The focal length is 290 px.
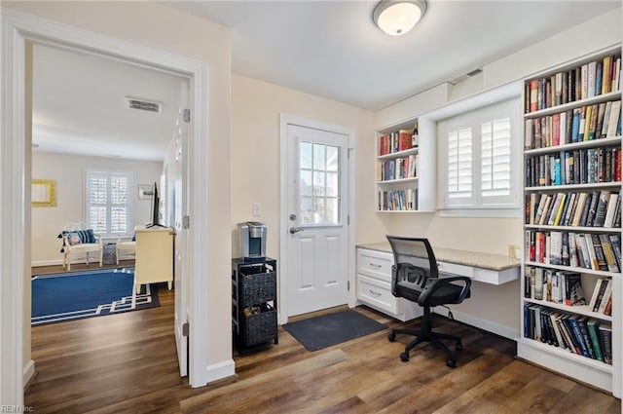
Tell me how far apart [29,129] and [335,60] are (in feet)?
7.35

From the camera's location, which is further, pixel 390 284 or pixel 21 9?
pixel 390 284

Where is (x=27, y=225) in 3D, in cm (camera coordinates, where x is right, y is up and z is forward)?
(-191, -12, 194)

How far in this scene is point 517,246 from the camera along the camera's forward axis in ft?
7.90

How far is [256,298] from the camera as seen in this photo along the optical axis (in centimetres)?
230

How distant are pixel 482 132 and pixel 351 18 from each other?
1.69 m

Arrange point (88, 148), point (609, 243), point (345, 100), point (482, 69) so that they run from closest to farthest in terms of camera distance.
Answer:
point (609, 243) < point (482, 69) < point (345, 100) < point (88, 148)

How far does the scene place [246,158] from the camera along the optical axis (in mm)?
2695

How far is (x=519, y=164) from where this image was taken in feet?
7.61

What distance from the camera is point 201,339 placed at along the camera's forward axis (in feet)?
6.08

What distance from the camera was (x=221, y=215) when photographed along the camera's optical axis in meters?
1.93

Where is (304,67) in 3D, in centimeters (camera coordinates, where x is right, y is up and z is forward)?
(-6, 121, 249)

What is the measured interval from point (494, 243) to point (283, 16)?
8.33ft

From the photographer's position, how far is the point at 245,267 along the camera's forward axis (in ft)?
7.98

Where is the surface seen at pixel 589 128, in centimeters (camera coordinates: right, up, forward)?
(185, 53, 192)

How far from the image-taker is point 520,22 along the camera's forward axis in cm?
190

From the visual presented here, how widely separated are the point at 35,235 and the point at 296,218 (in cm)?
618

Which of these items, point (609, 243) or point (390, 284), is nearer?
point (609, 243)

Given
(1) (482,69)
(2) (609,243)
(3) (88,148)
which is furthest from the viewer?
(3) (88,148)

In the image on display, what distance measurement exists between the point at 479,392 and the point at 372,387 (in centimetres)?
66

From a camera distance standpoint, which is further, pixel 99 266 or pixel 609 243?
pixel 99 266

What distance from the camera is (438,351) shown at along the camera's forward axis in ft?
7.63

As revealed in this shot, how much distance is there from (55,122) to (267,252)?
357 centimetres
